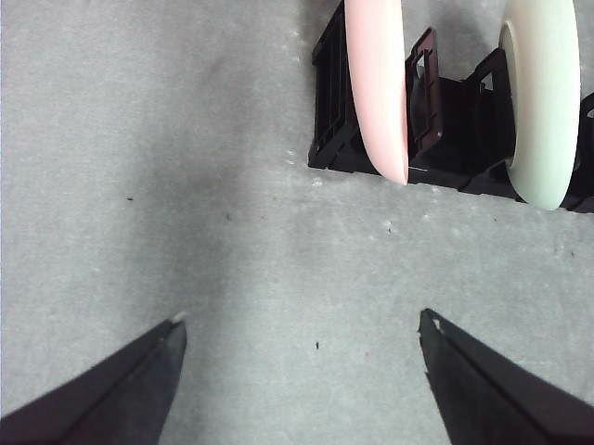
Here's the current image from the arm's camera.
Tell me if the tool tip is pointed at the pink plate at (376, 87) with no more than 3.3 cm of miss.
no
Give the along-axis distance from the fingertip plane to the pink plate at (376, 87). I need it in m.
0.163 m
